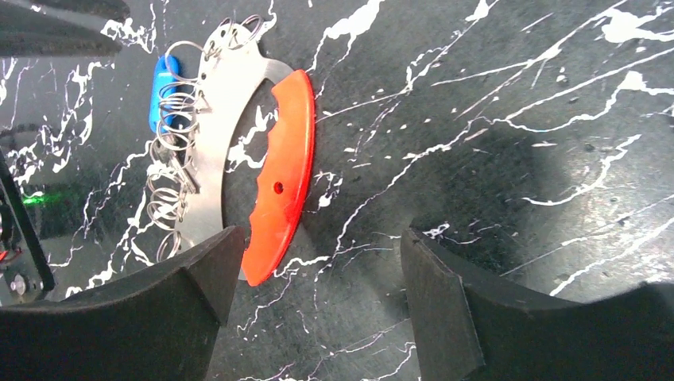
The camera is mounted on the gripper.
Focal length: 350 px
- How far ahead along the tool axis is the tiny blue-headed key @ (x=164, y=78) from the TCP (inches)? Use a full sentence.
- The approach-axis offset between the TCP and the tiny blue-headed key @ (x=164, y=78) is 4.3 in.
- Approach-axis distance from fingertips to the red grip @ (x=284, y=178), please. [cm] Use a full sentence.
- To be level with the red grip @ (x=284, y=178), the gripper must still advance 3.9 cm.
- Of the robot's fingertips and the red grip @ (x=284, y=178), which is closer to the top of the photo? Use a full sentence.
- The red grip @ (x=284, y=178) is closer to the top edge than the robot's fingertips.
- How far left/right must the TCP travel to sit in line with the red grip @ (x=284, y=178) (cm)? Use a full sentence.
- The TCP must translate sideways to align with the red grip @ (x=284, y=178), by 1.9 cm left.
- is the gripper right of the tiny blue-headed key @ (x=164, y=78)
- yes
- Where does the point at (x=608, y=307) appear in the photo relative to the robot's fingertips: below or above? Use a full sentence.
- The point at (x=608, y=307) appears below the robot's fingertips in the photo.
